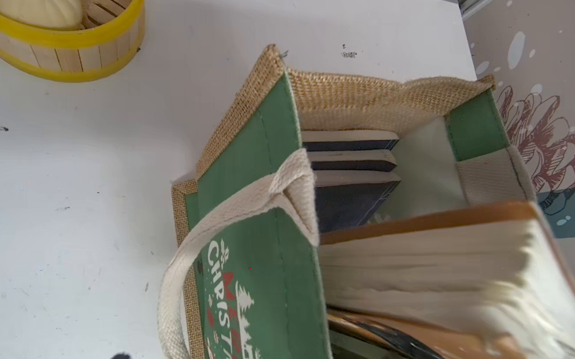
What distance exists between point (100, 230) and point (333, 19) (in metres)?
0.449

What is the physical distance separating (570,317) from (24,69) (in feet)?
1.320

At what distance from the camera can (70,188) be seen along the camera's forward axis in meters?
0.266

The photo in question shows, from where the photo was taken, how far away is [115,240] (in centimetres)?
27.6

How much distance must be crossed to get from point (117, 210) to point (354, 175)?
231mm

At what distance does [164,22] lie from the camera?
0.356 m

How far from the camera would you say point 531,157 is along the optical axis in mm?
674

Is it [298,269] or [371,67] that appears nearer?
[298,269]

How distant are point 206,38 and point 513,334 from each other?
39.6cm

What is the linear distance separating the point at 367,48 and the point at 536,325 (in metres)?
0.504

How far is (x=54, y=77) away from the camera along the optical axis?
276 millimetres

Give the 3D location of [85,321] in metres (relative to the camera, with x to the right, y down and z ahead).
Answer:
(-0.188, 0.124, 0.248)

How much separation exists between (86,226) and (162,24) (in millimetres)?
238

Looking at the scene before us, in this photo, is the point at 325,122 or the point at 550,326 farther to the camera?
the point at 325,122

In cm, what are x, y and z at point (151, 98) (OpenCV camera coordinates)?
(-15.5, -8.6, 32.7)

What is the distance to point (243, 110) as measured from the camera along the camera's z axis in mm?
163

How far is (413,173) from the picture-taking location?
257 millimetres

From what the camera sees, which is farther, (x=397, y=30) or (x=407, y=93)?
(x=397, y=30)

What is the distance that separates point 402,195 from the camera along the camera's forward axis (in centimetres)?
26.6

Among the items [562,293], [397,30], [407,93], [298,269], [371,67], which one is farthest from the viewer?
[397,30]

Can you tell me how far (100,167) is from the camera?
0.284m

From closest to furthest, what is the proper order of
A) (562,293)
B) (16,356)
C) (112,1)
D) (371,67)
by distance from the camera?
(562,293)
(16,356)
(112,1)
(371,67)

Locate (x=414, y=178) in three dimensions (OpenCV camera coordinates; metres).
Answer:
(0.101, 0.000, 0.257)
